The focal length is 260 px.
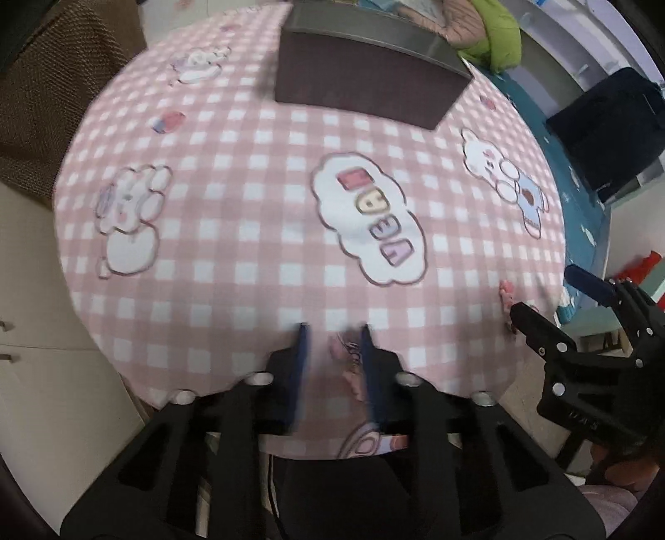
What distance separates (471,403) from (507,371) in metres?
0.125

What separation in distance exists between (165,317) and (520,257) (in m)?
0.261

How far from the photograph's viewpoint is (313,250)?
14.0 cm

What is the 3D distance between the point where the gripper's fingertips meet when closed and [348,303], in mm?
18

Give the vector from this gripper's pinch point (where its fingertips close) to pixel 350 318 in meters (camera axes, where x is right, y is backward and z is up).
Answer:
(0.010, -0.004, 0.007)

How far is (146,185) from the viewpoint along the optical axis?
0.419 feet

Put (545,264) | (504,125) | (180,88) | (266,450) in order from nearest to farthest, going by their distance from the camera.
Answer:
(266,450) → (180,88) → (545,264) → (504,125)

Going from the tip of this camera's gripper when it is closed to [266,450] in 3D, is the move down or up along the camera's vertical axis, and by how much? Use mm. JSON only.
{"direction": "down", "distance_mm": 63}

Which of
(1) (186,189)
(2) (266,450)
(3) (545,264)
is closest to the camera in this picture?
(2) (266,450)

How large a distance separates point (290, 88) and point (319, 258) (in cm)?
13.0

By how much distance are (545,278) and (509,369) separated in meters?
0.100

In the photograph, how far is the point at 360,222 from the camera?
15.0 centimetres

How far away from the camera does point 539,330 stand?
106 mm

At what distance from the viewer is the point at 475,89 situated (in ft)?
0.805

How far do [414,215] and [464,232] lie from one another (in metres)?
0.043

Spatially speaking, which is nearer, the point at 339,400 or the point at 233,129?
the point at 339,400

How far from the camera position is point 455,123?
204 millimetres

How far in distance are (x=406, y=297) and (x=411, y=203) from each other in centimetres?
6.3

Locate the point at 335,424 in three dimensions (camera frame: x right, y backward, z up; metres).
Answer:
(0.001, -0.117, -0.084)

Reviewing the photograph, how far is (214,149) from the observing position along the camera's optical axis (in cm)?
14.4

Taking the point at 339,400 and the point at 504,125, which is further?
the point at 504,125

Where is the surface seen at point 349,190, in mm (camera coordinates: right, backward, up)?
(10, -155, 48)

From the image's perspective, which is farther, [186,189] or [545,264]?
[545,264]

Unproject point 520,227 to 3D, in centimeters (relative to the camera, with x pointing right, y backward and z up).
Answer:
(17.1, -18.5, 3.7)

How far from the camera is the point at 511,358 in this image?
0.492 ft

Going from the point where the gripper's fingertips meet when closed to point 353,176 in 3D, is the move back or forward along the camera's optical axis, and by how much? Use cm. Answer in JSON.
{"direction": "forward", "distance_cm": 2.8}

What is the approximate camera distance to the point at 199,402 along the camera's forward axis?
6.4cm
